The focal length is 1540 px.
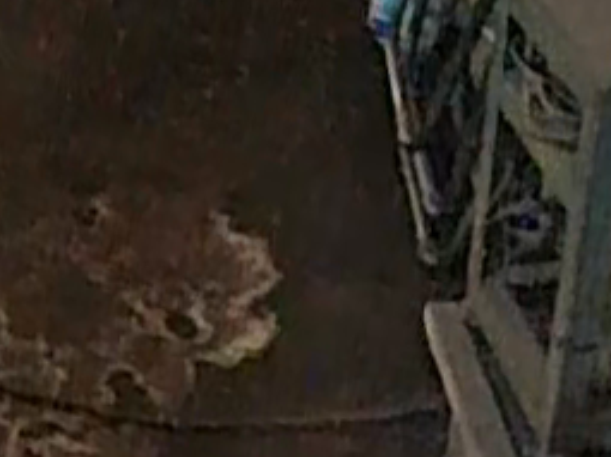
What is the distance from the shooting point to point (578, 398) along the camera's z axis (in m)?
1.731

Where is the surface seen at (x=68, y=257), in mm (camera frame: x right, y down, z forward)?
(-387, 47, 2512)

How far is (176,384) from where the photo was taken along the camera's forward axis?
215.0 centimetres

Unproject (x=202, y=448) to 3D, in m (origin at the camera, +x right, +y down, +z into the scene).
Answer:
(-0.139, 0.297, 2.062)

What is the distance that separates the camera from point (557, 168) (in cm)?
160.6

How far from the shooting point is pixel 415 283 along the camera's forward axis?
8.029 feet

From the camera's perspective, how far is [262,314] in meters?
2.284

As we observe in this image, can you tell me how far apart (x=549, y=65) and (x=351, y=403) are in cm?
71.8

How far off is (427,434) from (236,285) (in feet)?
1.519

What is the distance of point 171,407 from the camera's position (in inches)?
83.61

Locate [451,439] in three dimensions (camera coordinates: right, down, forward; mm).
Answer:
(176, 254, 1843)

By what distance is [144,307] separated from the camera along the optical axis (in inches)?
88.82

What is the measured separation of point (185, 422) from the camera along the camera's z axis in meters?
2.108

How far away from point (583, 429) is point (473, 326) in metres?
0.171

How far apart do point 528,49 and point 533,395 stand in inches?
15.74

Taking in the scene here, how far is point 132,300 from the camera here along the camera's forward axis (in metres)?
2.245

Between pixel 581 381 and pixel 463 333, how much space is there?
147mm
